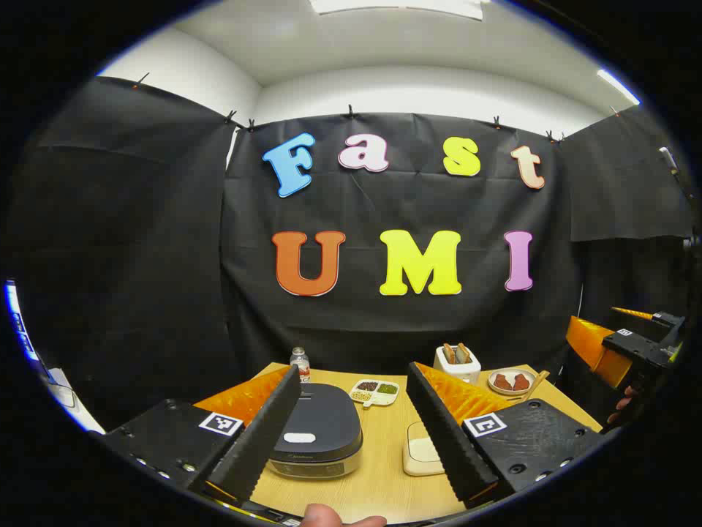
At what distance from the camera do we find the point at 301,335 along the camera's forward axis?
0.904 metres

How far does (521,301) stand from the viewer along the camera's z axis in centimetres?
78.8

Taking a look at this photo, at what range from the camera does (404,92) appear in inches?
38.43

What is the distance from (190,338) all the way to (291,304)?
470mm

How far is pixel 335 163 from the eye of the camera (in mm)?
960

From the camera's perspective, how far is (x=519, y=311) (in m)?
0.784

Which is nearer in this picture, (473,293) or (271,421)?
(271,421)

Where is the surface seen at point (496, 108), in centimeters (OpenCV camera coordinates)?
(87.3, -108.5, 90.2)

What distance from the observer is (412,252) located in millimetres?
921

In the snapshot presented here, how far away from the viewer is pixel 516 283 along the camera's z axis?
0.805 m

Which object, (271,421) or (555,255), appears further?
(555,255)

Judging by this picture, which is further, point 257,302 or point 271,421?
point 257,302

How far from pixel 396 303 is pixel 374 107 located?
1.124m

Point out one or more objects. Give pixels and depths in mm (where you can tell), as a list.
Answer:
- pale oval button [299, 438]: 236 mm
- wooden table [382, 483]
- small bottle [300, 364]
- toaster [457, 361]: 574 mm

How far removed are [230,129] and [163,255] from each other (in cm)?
78.5

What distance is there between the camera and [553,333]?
2.252ft

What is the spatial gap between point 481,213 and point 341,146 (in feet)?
2.369

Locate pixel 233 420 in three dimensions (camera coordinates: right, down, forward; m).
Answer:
(-0.047, 0.069, 0.063)
